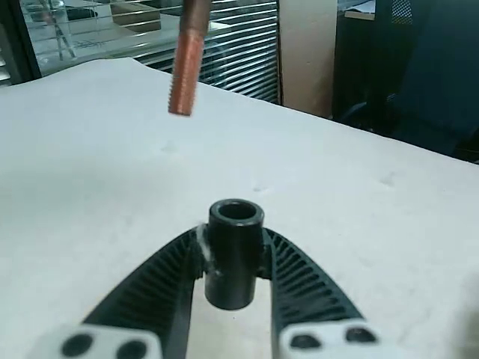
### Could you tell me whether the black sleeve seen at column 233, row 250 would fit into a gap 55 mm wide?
Yes.

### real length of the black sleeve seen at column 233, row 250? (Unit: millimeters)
43 mm.

